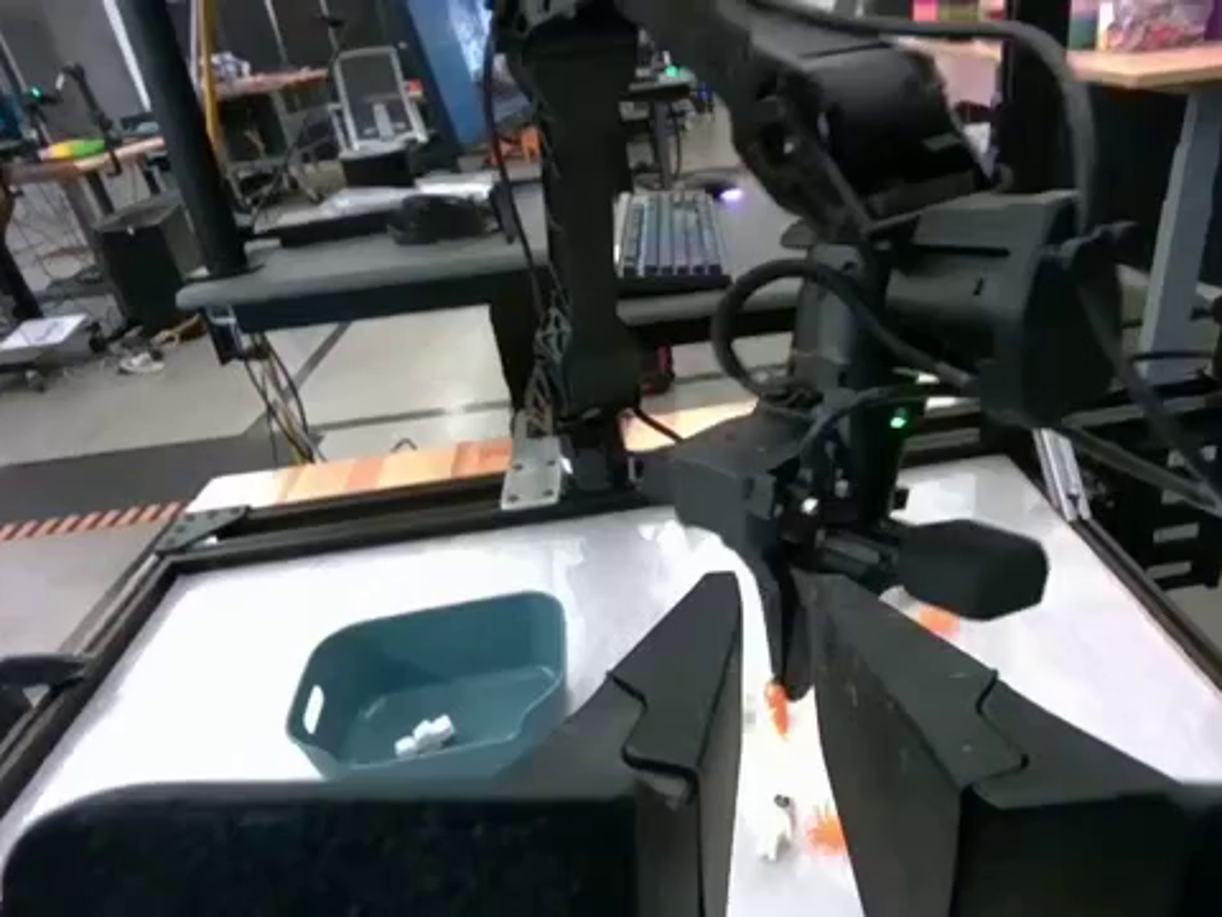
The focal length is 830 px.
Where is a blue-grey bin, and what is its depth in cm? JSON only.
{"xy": [459, 661], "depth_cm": 53.0}
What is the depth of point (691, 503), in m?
0.340
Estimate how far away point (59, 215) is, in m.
4.408
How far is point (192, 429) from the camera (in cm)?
304.1
